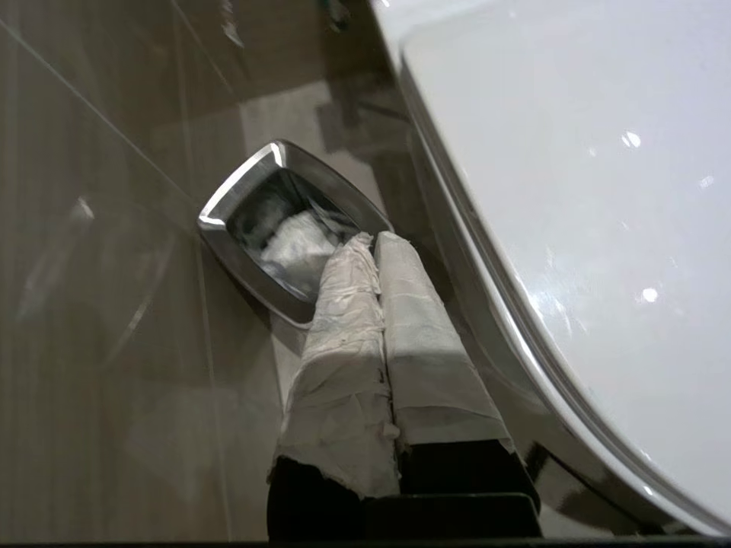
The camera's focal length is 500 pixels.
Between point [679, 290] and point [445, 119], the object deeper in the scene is point [445, 119].
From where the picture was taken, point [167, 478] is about 16.4 inches away.
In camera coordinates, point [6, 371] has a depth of 10.7 inches.
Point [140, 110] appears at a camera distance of 21.1 inches.
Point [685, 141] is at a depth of 15.3 inches.
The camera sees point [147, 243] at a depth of 18.9 inches.
